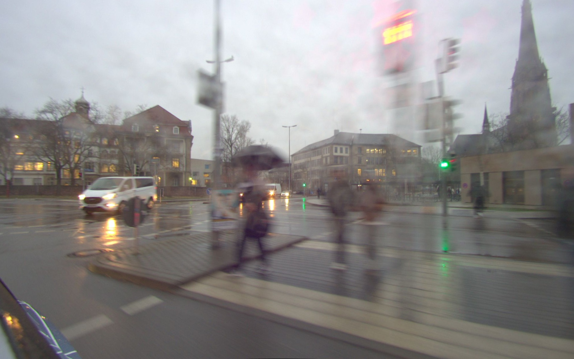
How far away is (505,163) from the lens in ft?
86.6

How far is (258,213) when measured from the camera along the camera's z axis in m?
4.86

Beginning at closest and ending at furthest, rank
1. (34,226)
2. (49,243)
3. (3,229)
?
(49,243)
(3,229)
(34,226)

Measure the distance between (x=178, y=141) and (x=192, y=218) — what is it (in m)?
68.8

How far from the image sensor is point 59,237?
9.03 m

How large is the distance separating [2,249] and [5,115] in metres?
65.5

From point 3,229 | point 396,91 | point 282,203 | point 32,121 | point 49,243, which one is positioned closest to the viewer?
point 396,91

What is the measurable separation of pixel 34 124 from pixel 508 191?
80422 millimetres

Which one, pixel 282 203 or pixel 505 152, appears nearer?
pixel 282 203

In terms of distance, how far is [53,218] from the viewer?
48.1 ft

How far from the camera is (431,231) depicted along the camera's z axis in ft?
19.0

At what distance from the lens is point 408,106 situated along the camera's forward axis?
3320 millimetres

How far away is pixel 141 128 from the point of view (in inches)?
2455

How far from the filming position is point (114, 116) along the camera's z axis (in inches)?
2452

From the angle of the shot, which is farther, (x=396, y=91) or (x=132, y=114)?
(x=132, y=114)

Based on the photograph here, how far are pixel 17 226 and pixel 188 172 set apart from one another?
224 ft

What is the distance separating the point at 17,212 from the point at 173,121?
6503cm

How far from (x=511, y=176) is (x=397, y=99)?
2976cm

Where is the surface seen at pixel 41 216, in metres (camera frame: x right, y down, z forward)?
(-12.66, 1.92, 15.64)

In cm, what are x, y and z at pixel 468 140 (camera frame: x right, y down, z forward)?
(1842, -366, 2955)

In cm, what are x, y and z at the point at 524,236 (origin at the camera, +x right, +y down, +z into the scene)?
(296, 69, 365)

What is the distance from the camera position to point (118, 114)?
203 feet

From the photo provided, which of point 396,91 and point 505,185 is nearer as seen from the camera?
point 396,91
